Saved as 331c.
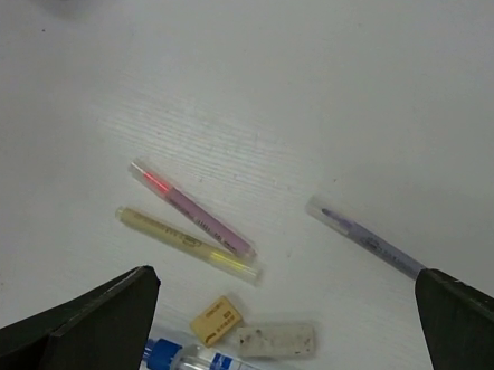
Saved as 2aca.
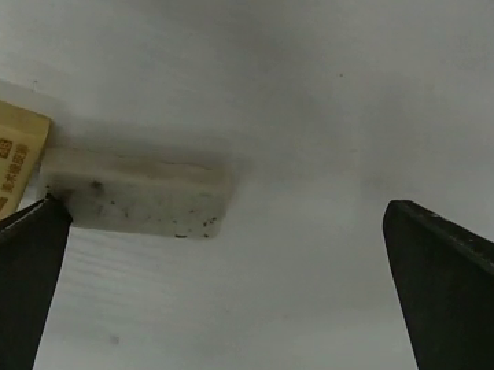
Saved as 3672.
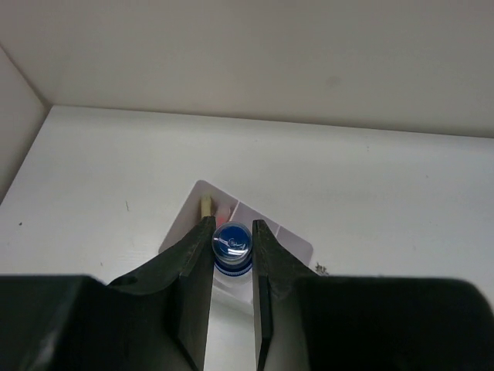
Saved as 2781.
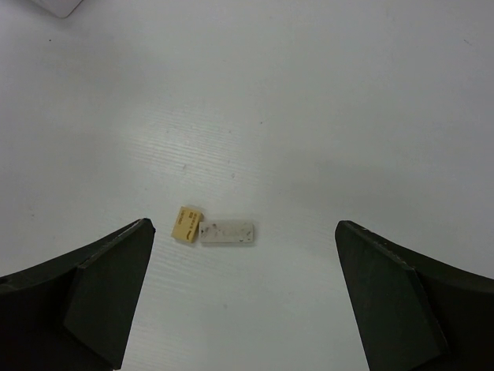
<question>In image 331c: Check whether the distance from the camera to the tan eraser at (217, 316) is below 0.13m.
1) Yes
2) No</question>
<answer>2</answer>
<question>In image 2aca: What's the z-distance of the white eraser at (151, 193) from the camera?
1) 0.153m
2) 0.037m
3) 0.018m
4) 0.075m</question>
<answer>1</answer>
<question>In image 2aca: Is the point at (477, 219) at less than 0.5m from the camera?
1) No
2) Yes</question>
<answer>2</answer>
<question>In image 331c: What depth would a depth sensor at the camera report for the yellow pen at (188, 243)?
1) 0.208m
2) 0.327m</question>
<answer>2</answer>
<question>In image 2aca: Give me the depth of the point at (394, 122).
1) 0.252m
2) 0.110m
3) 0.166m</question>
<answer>3</answer>
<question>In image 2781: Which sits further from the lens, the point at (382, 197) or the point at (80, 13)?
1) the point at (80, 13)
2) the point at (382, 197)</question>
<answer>1</answer>
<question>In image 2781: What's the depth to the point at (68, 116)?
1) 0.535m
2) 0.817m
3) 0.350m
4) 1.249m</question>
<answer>3</answer>
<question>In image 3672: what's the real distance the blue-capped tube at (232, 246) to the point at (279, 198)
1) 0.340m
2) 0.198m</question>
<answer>1</answer>
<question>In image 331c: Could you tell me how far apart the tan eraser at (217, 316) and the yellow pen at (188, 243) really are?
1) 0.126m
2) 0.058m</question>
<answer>2</answer>
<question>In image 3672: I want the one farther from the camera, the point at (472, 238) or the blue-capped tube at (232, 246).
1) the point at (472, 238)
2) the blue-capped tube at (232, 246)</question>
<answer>1</answer>
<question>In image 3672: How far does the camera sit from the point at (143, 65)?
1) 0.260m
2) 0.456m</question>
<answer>2</answer>
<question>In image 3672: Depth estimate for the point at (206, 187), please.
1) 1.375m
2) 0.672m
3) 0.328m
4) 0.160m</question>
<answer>3</answer>
